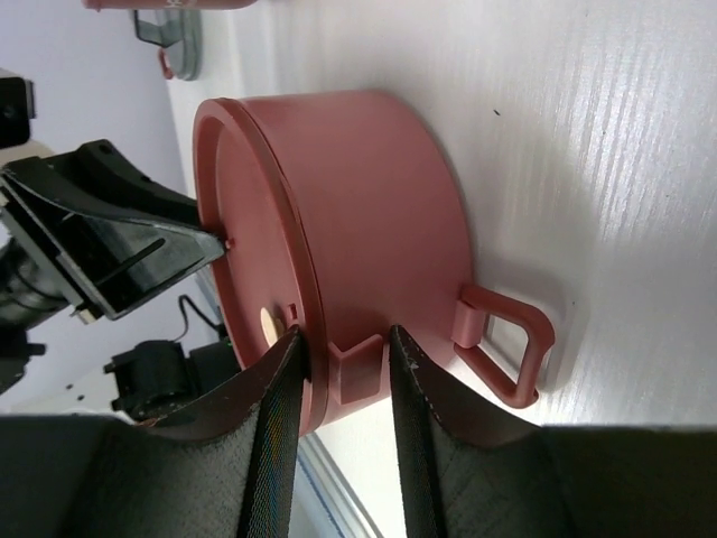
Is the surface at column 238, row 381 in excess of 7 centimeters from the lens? yes
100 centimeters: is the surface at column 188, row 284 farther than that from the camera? no
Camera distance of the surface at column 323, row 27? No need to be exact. 22 centimeters
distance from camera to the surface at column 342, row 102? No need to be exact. 16 centimeters
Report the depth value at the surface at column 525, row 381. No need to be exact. 14 centimeters
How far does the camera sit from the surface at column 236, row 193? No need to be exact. 22 centimeters
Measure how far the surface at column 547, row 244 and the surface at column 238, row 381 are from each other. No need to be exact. 10 centimeters
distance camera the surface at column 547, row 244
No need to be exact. 13 centimeters
